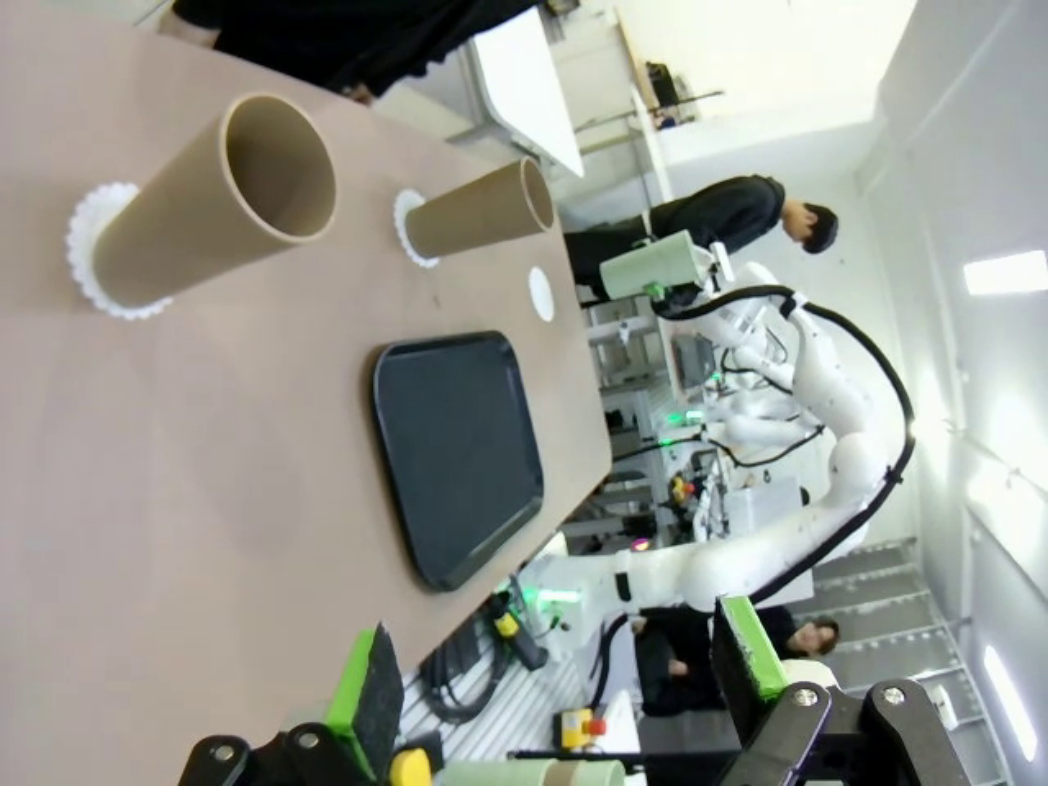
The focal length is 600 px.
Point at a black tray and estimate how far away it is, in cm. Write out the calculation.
Pixel: (452, 418)
Edges: (434, 340), (485, 562)
Apparent span = sqrt((485 - 434)^2 + (562 - 340)^2) = 228 px
Actual span: about 26.1 cm
Distance = focal length * actual span / apparent span = 600 * 26.1 / 228 = 68.7 cm
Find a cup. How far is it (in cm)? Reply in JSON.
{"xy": [166, 246], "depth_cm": 27.2}
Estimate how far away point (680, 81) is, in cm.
439.4
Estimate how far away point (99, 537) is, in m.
0.28
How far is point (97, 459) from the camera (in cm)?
29.4
